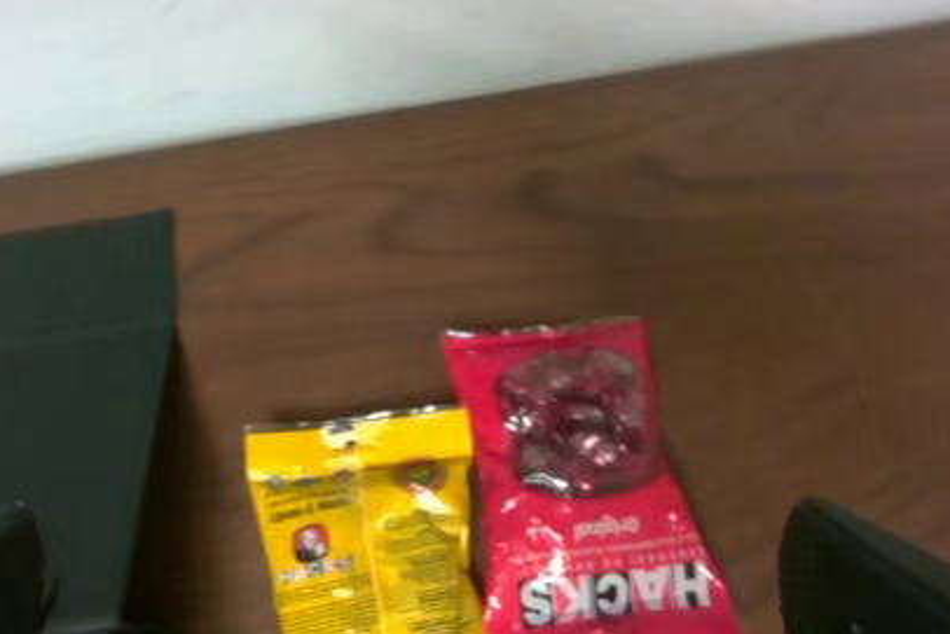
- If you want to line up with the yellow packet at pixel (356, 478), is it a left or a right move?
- Left.
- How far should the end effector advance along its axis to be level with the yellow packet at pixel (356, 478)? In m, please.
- ~0.230 m.
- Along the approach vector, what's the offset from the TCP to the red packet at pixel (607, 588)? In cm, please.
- ~18.9 cm.
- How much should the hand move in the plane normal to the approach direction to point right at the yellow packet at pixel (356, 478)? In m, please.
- 0.023 m to the left / 0.172 m down.
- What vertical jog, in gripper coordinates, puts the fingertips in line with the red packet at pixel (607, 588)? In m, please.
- 0.203 m down.
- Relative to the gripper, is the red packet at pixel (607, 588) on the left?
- No.
